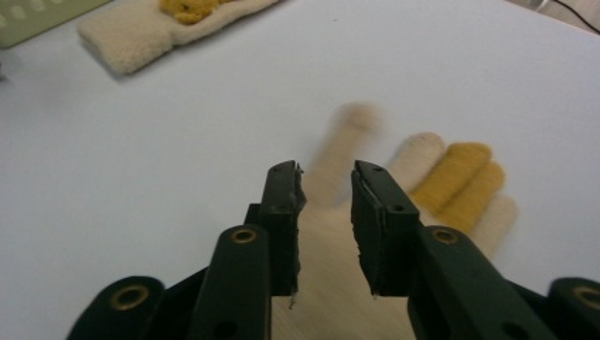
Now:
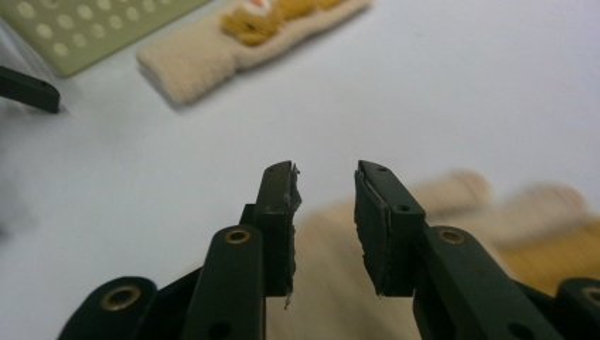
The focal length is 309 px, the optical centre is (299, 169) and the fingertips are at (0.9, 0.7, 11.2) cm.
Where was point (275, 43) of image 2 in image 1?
[208, 22]
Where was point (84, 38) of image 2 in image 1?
[23, 11]
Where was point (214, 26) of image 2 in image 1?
[152, 5]
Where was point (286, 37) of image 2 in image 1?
[219, 17]
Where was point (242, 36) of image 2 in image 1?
[178, 15]
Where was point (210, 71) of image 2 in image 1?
[148, 45]
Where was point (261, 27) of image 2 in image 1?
[194, 7]
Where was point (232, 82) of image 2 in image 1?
[170, 56]
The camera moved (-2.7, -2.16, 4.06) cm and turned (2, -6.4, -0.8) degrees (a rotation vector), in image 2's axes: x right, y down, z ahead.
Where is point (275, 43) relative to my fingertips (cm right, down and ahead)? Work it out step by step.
In image 1: (208, 22)
Lens distortion: small
With the camera's turn undone = (208, 22) rotated by (-2, 6.4, 0.8) degrees = (247, 38)
Parallax in x = 247 - 275 = -28 px
Pixels from centre = 247 - 299 = -52 px
Depth = (focal length * move right - pixels from centre * move ahead) / parallax = (309 * (-2.7) - (-52) * 4.06) / (-28) = (-834.3 - (-211.12)) / (-28) = -623.18 / (-28) = 22.3 cm
Right of the camera = (x - centre x) * depth / focal length = (275 - 299) * 22.3 / 309 = -1.7 cm
Down from the camera = (y - centre y) * depth / focal length = (43 - 169) * 22.3 / 309 = -9.1 cm
Offset = (right, down, depth) - fingertips = (-1.7, -9.1, 22.3) - (0.9, 0.7, 11.2) = (-2.6, -9.8, 11.1) cm
Would closing now pinch that exact spot? no
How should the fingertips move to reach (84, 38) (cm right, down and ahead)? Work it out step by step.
In image 1: (23, 11)
Lens distortion: small
With the camera's turn undone = (23, 11) rotated by (-2, 6.4, 0.8) degrees = (85, 34)
Parallax in y = 34 - 38 = -4 px, too small to triangulate
Depth by eye: about 23.6 cm
Right of the camera: about -16.6 cm
Down from the camera: about -10.1 cm
Offset = (right, down, depth) - fingertips = (-16.6, -10.1, 23.6) - (0.9, 0.7, 11.2) = (-17.5, -10.8, 12.4) cm
Would closing now pinch that exact spot? no
